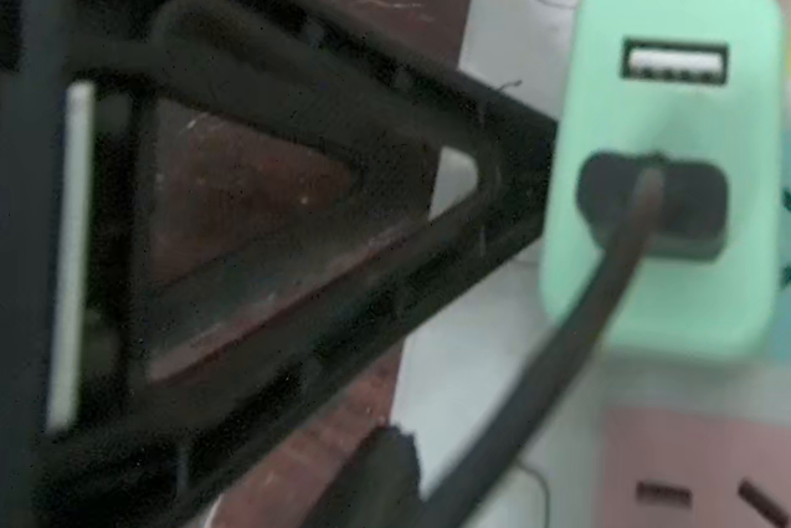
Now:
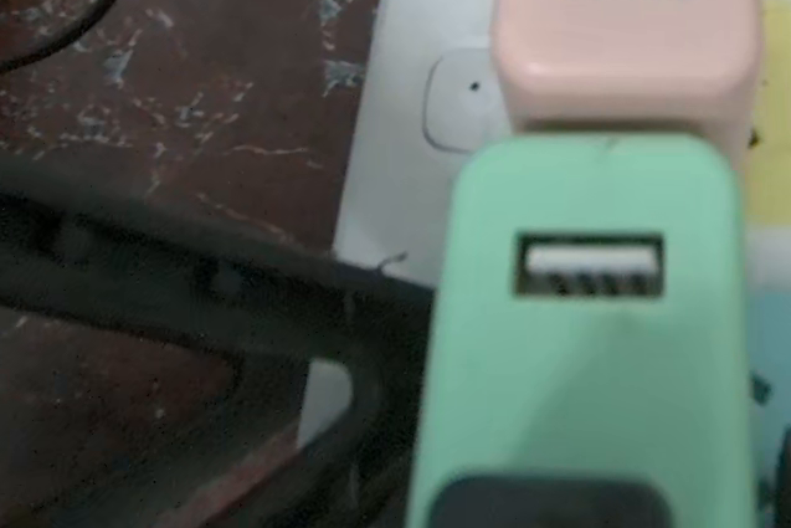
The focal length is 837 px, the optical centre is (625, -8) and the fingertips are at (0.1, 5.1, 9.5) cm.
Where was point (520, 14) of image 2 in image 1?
out of view
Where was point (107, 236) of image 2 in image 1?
[331, 33]
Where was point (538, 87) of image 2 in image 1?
out of view
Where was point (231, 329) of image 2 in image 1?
[398, 116]
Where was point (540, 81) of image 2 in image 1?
out of view
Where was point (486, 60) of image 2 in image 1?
out of view
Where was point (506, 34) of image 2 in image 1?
out of view
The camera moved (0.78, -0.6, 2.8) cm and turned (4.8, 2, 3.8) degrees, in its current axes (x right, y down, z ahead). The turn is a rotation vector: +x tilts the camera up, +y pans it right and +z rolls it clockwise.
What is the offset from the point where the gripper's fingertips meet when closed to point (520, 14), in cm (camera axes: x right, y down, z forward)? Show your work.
In image 1: out of view, so can't triangulate
Depth ≈ 8.1 cm
Right of the camera = (x - centre x) * depth / focal length = (520 - 625) * 8.1 / 837 = -1.0 cm
Down from the camera = (y - centre y) * depth / focal length = (14 - (-8)) * 8.1 / 837 = 0.2 cm
Offset = (right, down, depth) - fingertips = (-1.0, 0.2, 8.1) - (0.1, 5.1, 9.5) = (-1.1, -4.9, -1.4) cm
Between the fingers? no
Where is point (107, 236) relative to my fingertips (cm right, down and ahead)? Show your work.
In image 1: (331, 33)
Lens distortion: small
Without the rotation = (331, 33) rotated by (-4.8, -2, -3.8) degrees = (301, 126)
Disparity in x = 301 - 107 = 194 px
Pixels from centre = 301 - 625 = -324 px
Depth = (focal length * move right - pixels from centre * move ahead) / disparity = (837 * 0.78 - (-324) * 2.8) / 194 = (652.86 - (-907.2)) / 194 = 1560.06 / 194 = 8.0 cm
Right of the camera = (x - centre x) * depth / focal length = (107 - 625) * 8.0 / 837 = -5.0 cm
Down from the camera = (y - centre y) * depth / focal length = (236 - (-8)) * 8.0 / 837 = 2.3 cm
Offset = (right, down, depth) - fingertips = (-5.0, 2.3, 8.0) - (0.1, 5.1, 9.5) = (-5.1, -2.8, -1.5) cm
Between the fingers? no
